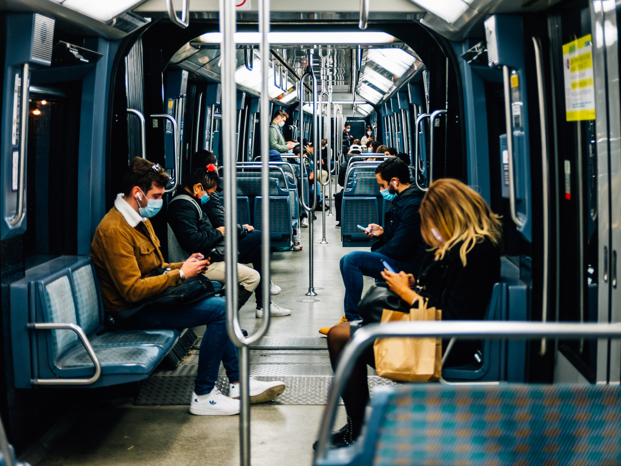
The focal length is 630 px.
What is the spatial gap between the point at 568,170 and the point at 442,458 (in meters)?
1.81

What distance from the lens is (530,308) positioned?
3233 mm

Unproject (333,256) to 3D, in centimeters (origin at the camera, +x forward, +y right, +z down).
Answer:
(882, 33, 33)

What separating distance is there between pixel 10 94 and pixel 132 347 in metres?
1.40

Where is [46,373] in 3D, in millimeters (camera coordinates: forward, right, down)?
(3186, -1327, 709)

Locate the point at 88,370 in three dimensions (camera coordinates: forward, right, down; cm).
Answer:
(317, -111, 69)

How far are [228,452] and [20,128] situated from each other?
1.88 metres

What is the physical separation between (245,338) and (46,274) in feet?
5.89

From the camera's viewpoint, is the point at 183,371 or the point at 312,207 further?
the point at 312,207

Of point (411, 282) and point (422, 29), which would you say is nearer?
point (411, 282)

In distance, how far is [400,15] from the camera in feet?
13.4

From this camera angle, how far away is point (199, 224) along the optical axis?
4676 mm

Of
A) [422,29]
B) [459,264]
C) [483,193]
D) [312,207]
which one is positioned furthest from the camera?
[312,207]

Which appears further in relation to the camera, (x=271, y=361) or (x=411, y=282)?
(x=271, y=361)

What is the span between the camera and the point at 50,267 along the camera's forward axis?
356cm

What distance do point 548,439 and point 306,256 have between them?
7392 mm

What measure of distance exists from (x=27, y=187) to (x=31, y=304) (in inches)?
35.7

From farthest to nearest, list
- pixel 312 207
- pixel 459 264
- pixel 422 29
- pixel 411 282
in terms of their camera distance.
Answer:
pixel 312 207 > pixel 422 29 > pixel 411 282 > pixel 459 264

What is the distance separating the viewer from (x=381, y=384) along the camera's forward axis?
408 centimetres

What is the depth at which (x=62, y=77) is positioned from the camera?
145 inches

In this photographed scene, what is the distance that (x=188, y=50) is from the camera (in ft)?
20.2

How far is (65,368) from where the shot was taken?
318 centimetres

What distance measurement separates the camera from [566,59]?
2.85 metres
